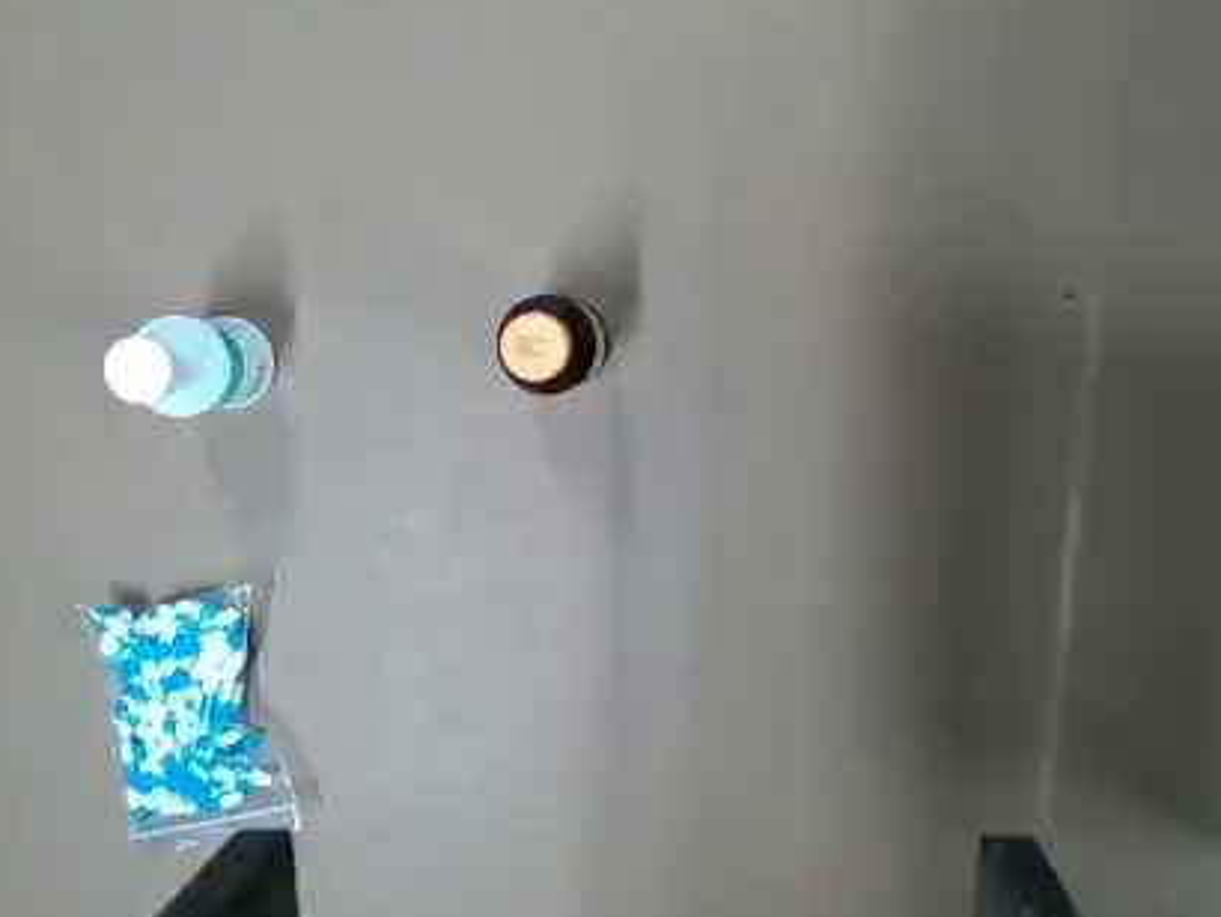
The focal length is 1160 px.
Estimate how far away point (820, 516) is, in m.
0.59
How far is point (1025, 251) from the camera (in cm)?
57.4
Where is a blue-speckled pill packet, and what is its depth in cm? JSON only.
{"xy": [201, 766], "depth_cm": 60.5}
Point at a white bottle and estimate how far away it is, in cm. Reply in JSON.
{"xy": [180, 364], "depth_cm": 50.0}
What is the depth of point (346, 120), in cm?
56.9
